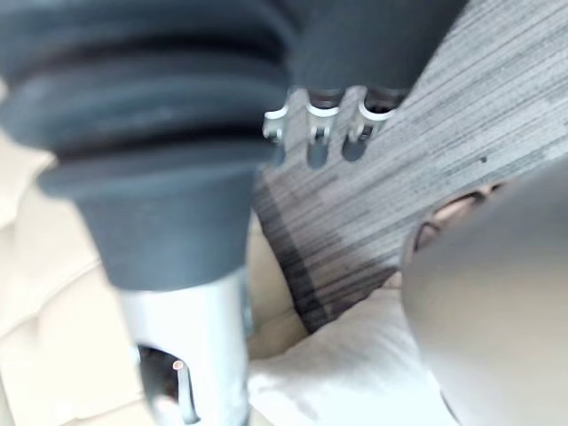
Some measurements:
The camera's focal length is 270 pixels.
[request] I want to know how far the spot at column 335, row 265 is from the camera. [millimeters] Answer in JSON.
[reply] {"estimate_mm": 590}
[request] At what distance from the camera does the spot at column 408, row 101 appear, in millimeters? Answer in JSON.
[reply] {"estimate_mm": 519}
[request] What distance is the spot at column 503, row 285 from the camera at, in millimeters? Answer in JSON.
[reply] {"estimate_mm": 116}
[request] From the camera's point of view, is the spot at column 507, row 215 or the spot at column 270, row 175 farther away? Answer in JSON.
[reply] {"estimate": "spot at column 270, row 175"}
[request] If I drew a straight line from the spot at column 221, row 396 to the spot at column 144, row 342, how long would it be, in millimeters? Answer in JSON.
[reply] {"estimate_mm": 26}
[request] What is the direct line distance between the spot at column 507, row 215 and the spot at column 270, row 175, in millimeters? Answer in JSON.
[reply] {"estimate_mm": 562}
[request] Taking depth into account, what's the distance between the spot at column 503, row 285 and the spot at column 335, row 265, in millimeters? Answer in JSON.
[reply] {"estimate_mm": 480}
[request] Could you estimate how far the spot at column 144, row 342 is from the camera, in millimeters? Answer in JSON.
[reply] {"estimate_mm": 74}
